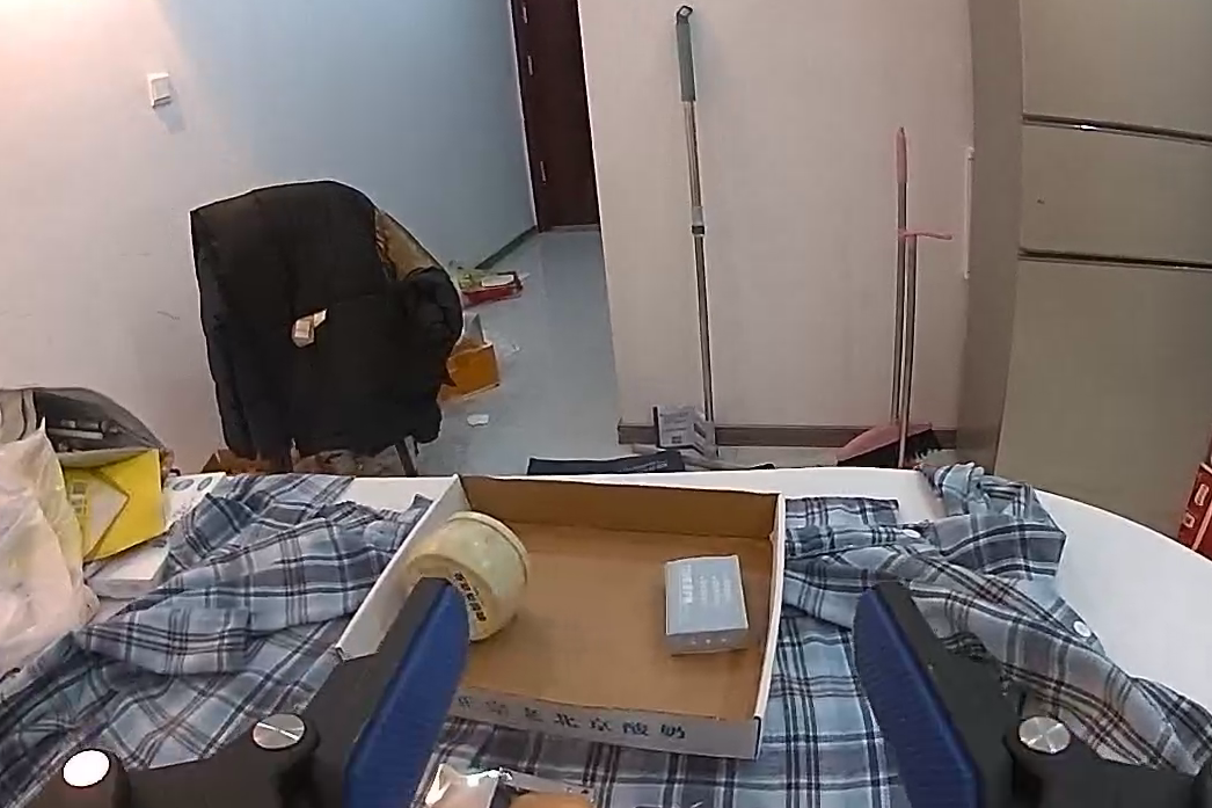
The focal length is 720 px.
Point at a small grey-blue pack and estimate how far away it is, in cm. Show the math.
Position in the image: (705, 604)
Edge pixels: (664, 607), (746, 601)
Apparent span = sqrt((746 - 664)^2 + (607 - 601)^2) = 82 px
Actual span ≈ 4.9 cm
Distance = focal length * actual span / apparent span = 720 * 4.9 / 82 = 43.0 cm
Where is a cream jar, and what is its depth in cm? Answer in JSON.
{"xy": [476, 565], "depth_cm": 38.8}
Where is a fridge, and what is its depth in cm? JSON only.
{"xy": [1108, 94], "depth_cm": 97.7}
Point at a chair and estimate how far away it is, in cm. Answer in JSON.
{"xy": [321, 317], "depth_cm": 147.9}
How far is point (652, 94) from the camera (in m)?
1.621
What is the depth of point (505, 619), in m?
0.407
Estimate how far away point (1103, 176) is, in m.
1.047
